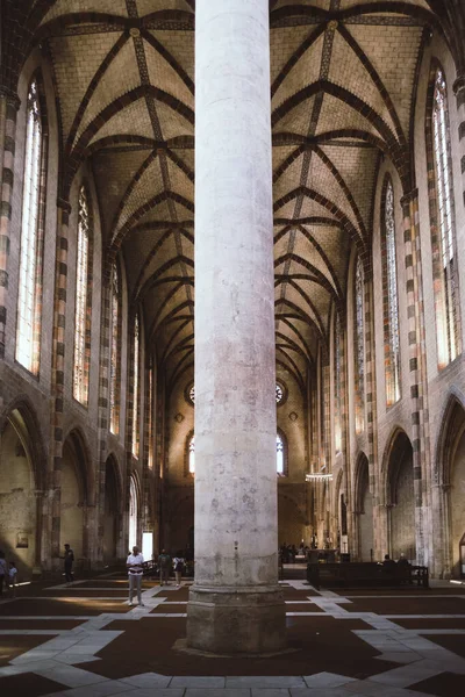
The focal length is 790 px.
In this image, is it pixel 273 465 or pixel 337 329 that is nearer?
pixel 273 465

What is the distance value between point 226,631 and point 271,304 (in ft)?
14.7

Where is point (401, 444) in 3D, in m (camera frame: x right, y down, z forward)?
(6.42, 3.64, 29.94)

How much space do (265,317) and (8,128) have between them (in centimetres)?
1253

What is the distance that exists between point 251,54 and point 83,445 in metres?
20.4

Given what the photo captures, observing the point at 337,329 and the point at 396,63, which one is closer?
the point at 396,63

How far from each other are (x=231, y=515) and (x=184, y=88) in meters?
19.9

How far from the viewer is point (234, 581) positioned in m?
10.1

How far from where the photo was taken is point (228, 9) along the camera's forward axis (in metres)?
12.0

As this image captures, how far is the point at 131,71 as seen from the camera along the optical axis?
26.2 meters

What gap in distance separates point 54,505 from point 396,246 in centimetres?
1515

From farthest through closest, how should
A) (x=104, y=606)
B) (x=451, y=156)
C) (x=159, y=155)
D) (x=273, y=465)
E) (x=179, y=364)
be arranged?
(x=179, y=364) → (x=159, y=155) → (x=451, y=156) → (x=104, y=606) → (x=273, y=465)

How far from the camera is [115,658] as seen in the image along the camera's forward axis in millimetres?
9750

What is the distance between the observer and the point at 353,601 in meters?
18.2

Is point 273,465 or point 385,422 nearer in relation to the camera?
point 273,465

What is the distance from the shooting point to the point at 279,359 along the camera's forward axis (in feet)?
192

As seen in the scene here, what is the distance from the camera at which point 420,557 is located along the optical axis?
24.6 m

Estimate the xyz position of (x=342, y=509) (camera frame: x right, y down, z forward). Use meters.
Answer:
(5.78, 8.46, 41.44)

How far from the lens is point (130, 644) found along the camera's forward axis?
10945 millimetres

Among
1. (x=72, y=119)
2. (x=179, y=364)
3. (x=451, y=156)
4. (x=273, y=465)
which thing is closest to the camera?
(x=273, y=465)

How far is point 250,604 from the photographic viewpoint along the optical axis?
9977 mm

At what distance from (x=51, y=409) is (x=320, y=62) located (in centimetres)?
1437

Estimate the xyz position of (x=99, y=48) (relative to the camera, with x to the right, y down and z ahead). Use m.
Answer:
(-4.22, -9.53, 24.98)
